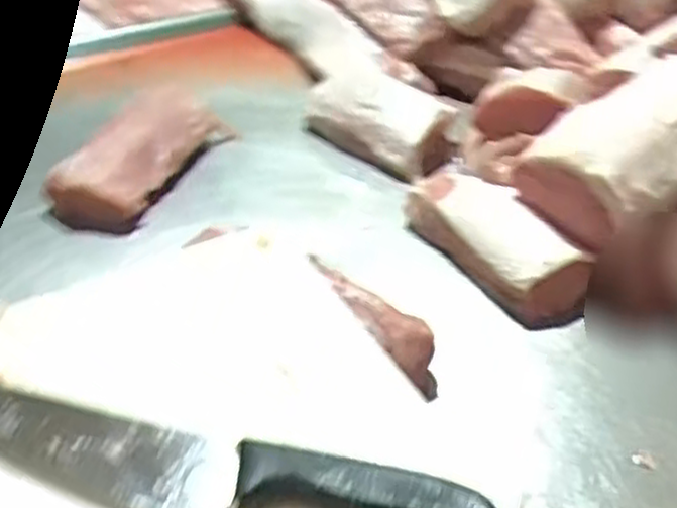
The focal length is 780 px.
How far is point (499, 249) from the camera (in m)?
0.769
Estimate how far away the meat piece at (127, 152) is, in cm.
89.9
